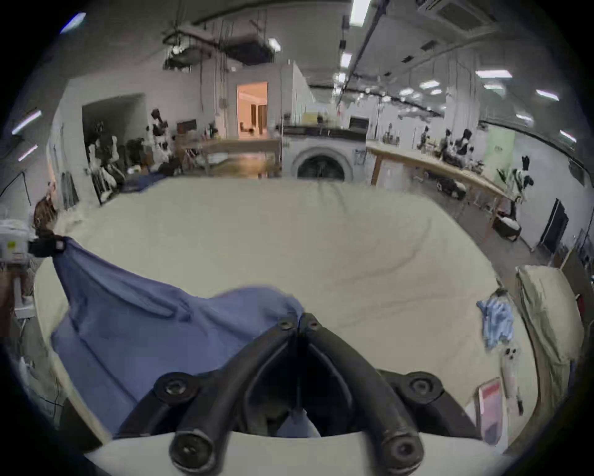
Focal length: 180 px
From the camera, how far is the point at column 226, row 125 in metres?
roughly 5.121 m
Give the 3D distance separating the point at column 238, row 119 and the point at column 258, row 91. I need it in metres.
roughly 1.229 m
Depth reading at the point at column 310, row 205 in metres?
roughly 0.599 m
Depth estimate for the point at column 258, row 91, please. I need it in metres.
roughly 4.548 m
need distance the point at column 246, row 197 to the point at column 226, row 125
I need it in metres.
roughly 6.320 m
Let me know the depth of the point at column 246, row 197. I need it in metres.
roughly 0.657 m
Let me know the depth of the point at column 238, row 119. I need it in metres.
roughly 5.185 m
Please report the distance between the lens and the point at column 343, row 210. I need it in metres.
roughly 0.581 m
